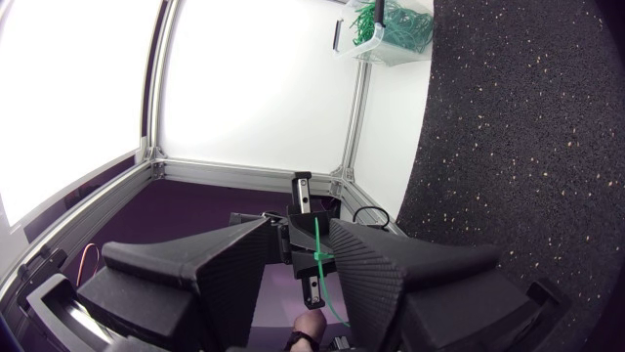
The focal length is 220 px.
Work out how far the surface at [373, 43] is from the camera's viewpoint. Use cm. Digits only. 38.3
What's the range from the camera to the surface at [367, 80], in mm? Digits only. 759
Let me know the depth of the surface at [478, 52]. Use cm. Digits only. 27.5
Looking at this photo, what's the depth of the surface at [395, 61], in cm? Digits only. 53.1
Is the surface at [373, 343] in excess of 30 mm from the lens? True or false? true
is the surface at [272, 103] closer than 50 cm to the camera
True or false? false
